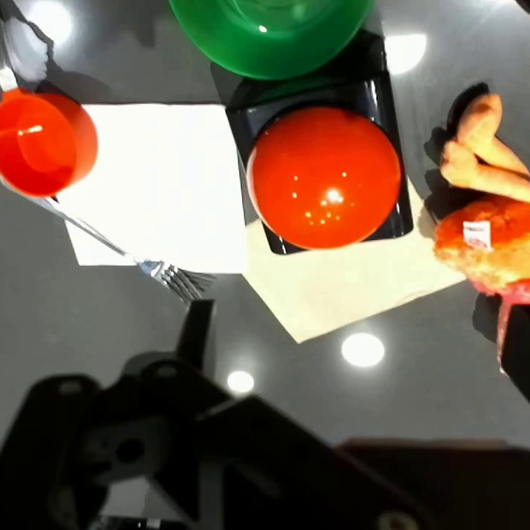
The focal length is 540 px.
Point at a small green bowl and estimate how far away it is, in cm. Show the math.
Location: (269, 44)
Edge pixels: (189, 40), (351, 40)
Span in the image = 351 - 189 = 162 px
True span ~ 9.4 cm
Depth = focal length * true span / span in the image = 540 * 9.4 / 162 = 31.3 cm
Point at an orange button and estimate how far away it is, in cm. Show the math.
Location: (324, 177)
Edge pixels: (248, 190), (400, 161)
Span in the image = sqrt((400 - 248)**2 + (190 - 161)**2) = 155 px
True span ~ 8.9 cm
Depth = focal length * true span / span in the image = 540 * 8.9 / 155 = 31.0 cm
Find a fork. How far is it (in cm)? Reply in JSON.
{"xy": [174, 280], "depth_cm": 49.7}
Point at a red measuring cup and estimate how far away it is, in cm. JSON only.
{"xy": [42, 144], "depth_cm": 41.9}
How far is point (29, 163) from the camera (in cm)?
42.2
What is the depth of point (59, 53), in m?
0.386
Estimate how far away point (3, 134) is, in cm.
40.3
